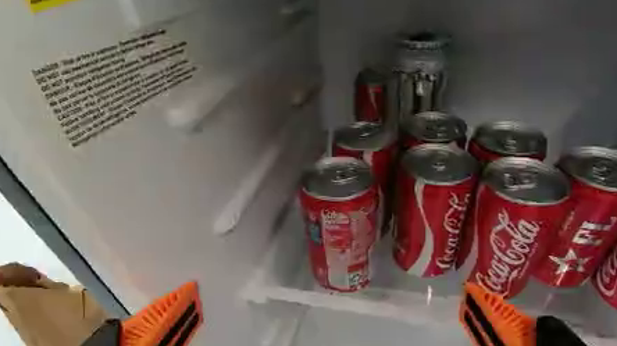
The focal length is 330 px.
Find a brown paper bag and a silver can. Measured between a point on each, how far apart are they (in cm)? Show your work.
Brown paper bag: at (53, 314), depth ≈ 43.9 cm
Silver can: at (420, 59), depth ≈ 30.5 cm
Difference across the image ≈ 53.1 cm
Depth difference = 43.9 − 30.5 = 13.4 cm
Straight-line distance = √(difference across the image² + depth difference²) = √(53.1² + 13.4²) = 54.8 cm
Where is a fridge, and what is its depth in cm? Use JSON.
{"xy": [220, 3], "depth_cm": 20.8}
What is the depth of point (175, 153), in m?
0.19
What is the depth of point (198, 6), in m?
0.19
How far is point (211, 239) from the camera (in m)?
0.23
